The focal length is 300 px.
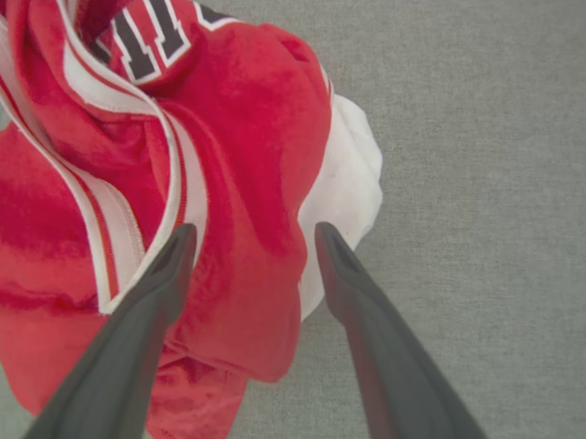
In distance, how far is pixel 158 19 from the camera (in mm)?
108

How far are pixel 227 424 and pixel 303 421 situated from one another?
0.131 ft

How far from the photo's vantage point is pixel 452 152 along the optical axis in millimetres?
172

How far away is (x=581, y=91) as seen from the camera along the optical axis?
0.177 meters

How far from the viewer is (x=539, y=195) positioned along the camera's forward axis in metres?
0.169

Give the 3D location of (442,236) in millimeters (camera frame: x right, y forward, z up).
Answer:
(80, 166, -9)

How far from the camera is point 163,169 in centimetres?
10.8

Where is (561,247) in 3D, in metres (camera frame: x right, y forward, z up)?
(0.143, 0.166, -0.015)

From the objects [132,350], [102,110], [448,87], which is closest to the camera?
[132,350]

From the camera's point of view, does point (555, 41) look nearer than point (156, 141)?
No

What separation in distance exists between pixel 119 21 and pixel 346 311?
13.2 centimetres

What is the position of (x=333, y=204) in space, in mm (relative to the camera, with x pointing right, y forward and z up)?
(20, 147, 7)

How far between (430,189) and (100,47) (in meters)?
0.170

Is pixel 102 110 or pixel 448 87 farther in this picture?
pixel 448 87

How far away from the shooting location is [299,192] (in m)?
0.118

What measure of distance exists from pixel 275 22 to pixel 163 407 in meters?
0.229

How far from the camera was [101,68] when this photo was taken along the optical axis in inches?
3.89

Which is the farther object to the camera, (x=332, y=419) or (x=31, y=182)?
(x=332, y=419)

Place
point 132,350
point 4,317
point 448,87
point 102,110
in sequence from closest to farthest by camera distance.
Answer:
point 132,350, point 102,110, point 4,317, point 448,87

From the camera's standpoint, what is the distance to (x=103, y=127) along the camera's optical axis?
117 mm

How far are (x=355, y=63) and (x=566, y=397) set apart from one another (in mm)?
216

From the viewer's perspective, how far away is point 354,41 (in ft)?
0.601

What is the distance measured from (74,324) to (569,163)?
10.59 inches
